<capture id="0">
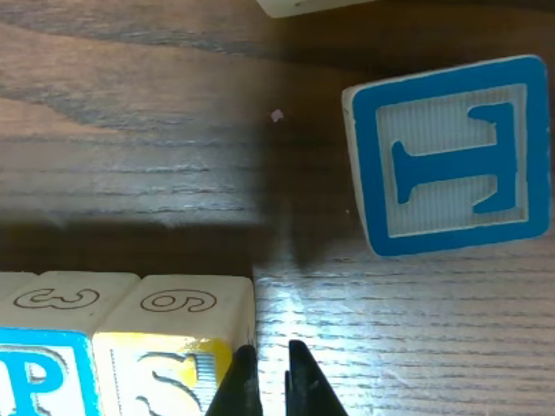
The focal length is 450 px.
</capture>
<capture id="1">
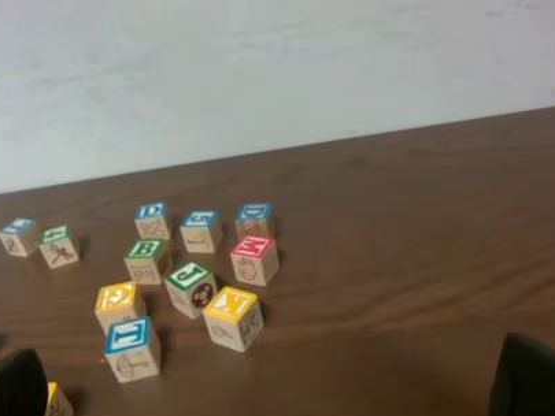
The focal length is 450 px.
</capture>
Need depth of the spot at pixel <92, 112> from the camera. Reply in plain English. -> Estimated at 58.8cm.
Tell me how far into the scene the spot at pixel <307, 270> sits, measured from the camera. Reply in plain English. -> I'd say 38.7cm.
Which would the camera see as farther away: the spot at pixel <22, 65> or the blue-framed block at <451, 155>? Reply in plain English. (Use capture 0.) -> the spot at pixel <22, 65>
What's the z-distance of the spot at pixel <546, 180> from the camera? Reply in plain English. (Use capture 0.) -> I'd estimate 7.3cm.
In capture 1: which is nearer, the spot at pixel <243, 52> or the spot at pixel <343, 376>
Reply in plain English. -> Pretty sure it's the spot at pixel <343, 376>.
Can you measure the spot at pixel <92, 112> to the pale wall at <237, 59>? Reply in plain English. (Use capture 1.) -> It comes to 20.7cm.
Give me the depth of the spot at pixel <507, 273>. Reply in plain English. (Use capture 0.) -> It's roughly 11.0cm from the lens.
